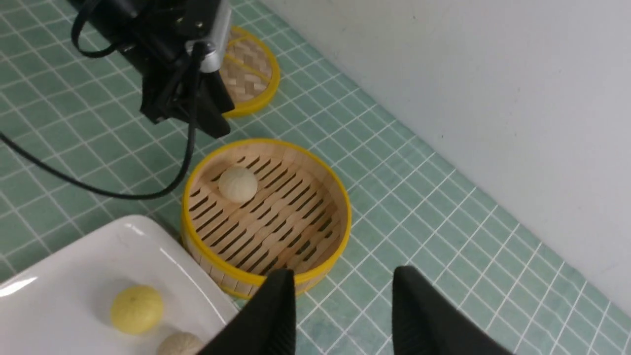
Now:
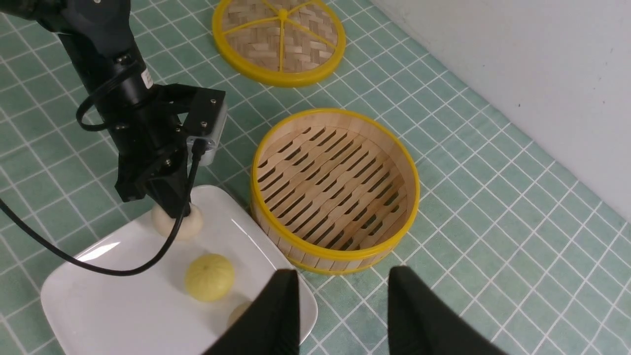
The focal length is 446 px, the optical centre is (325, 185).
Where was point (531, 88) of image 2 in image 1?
[451, 120]
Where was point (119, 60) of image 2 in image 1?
moved
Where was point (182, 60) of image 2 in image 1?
[112, 90]
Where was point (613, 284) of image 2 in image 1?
[532, 300]
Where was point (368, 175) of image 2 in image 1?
[302, 202]
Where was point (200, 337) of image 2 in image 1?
out of view
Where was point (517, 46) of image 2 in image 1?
[437, 81]
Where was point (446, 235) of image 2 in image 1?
[378, 259]
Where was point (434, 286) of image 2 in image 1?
[367, 309]
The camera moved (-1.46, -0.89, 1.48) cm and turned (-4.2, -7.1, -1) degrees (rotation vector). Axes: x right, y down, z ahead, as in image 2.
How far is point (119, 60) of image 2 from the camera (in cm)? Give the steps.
Match in image 1: it moved, so can't triangulate
Depth by eye: about 38.4 cm
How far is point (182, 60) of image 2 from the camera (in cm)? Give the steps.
Match in image 1: (112, 90)
Lens distortion: small
Without the rotation = (112, 90) rotated by (4.2, 7.1, 1) degrees = (175, 58)
Parallax in x = 175 - 182 = -7 px, too small to triangulate
Depth by eye: about 70.9 cm
